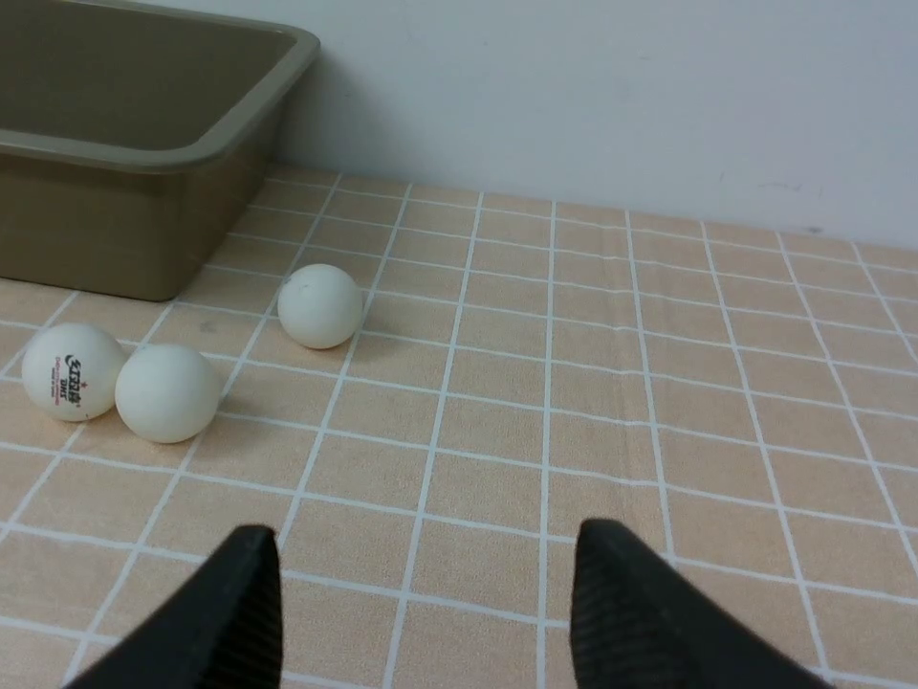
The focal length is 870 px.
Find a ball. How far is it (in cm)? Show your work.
Pixel: (74, 357)
Edges: (57, 417), (85, 324)
Size in pixels = sqrt((85 - 57)**2 + (417 - 324)**2) = 97 px
Physical size ~ 3.9 cm
Depth = focal length * physical size / size in pixels = 870 * 3.9 / 97 = 35.0 cm
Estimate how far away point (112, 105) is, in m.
0.565
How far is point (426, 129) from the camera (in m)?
0.569
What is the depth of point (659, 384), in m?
0.419
